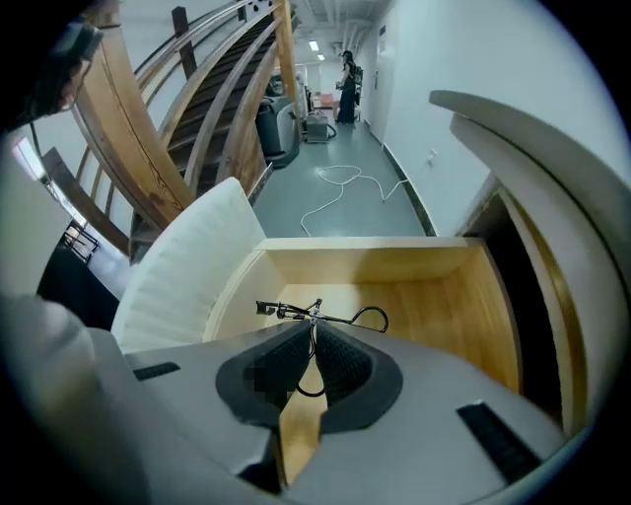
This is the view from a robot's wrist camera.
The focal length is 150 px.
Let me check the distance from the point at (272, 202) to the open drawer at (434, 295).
1.262 m.
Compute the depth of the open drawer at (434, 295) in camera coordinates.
0.202 m.
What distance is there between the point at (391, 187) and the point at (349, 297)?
1.404 m.
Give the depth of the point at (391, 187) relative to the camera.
1.257 m.
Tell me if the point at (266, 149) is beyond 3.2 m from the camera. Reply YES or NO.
NO.
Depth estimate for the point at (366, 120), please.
2.608 m.
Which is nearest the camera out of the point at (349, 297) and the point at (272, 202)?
The point at (349, 297).
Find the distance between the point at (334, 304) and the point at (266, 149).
1.681 m.
